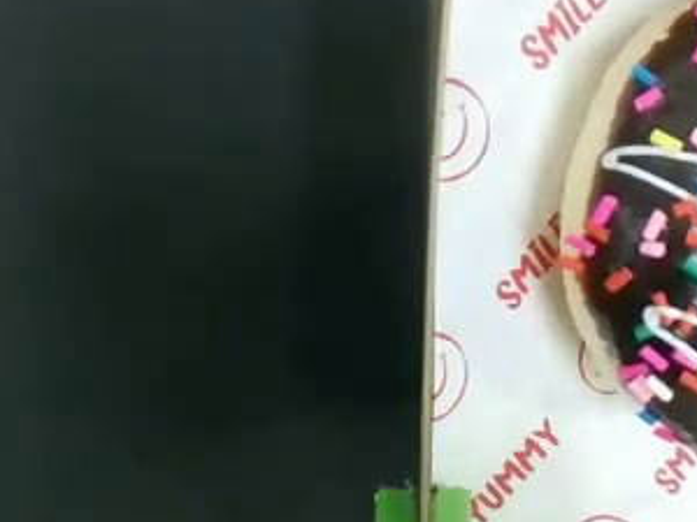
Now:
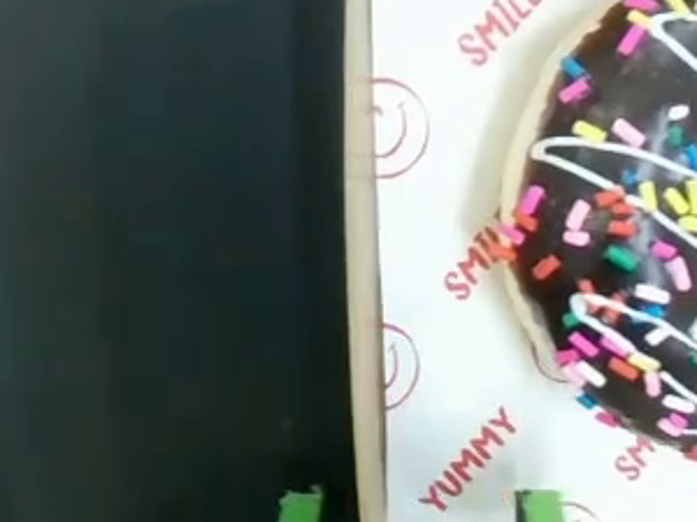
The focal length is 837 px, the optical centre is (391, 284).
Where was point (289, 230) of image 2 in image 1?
out of view
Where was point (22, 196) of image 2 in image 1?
out of view
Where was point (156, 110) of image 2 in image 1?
out of view
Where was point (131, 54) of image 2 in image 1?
out of view
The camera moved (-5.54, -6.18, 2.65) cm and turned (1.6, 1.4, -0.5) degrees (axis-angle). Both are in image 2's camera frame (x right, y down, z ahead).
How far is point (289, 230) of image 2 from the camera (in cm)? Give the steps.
Match in image 1: out of view, so can't triangulate
Depth by eye ≈ 15.7 cm
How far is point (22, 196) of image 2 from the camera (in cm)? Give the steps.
Match in image 1: out of view, so can't triangulate
Depth by eye ≈ 14.3 cm
